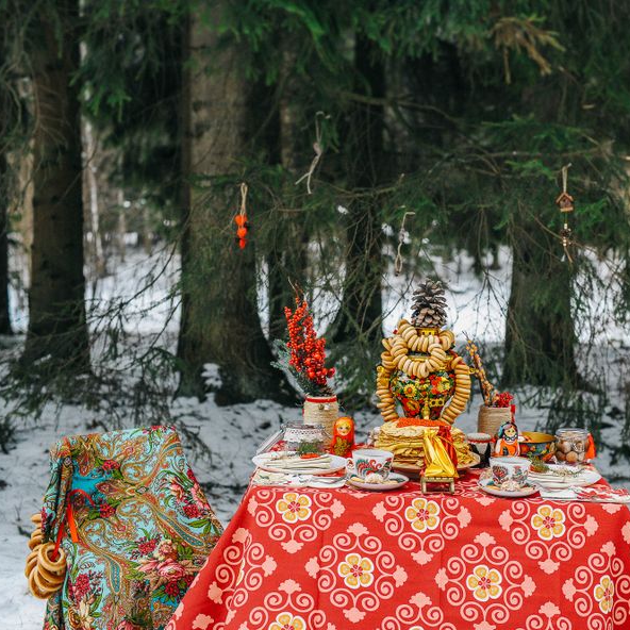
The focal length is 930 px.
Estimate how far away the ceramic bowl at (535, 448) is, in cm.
349.2
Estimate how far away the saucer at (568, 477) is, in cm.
328.7
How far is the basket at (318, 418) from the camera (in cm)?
362.5
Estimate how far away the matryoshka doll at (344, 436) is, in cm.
358.2
